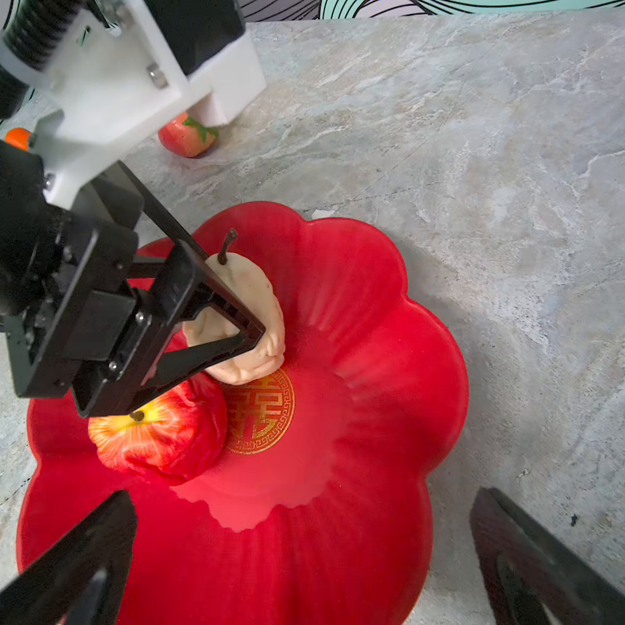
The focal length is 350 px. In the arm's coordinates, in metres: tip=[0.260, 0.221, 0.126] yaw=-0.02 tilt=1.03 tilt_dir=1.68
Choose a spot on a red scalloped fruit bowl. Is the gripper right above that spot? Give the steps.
Red scalloped fruit bowl: pixel (296, 535)
Spot straight below the gripper: (339, 525)
Error right in the picture ≈ -0.024 m
Error up in the picture ≈ -0.004 m
Picture right, in the arm's axes = (cos(yaw), sin(yaw)) = (cos(-0.02), sin(-0.02)) = (1.000, -0.020)
Picture up, in the arm's axes = (-sin(yaw), cos(yaw)) = (0.020, 1.000)
Move = error right * picture right + error up * picture up = -0.024 * (1.000, -0.020) + (-0.004) * (0.020, 1.000) = (-0.024, -0.004) m
Goal = tip + move = (0.260, 0.221) + (-0.024, -0.004) = (0.236, 0.217) m
Distance to move = sqrt((-0.024)^2 + (-0.004)^2) = 0.024 m
Lined up (within 0.02 m)? 0.024 >= 0.02, so no
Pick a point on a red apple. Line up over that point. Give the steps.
Red apple: pixel (161, 444)
Spot straight below the gripper: (339, 525)
Error right in the picture ≈ -0.087 m
Error up in the picture ≈ 0.032 m
Picture right, in the arm's axes = (cos(yaw), sin(yaw)) = (cos(-0.02), sin(-0.02)) = (1.000, -0.020)
Picture up, in the arm's axes = (-sin(yaw), cos(yaw)) = (0.020, 1.000)
Move = error right * picture right + error up * picture up = -0.087 * (1.000, -0.020) + 0.032 * (0.020, 1.000) = (-0.086, 0.034) m
Goal = tip + move = (0.260, 0.221) + (-0.086, 0.034) = (0.174, 0.255) m
Distance to move = sqrt((-0.086)^2 + 0.034^2) = 0.092 m
Lined up before the move (within 0.02 m)? 0.092 >= 0.02, so no
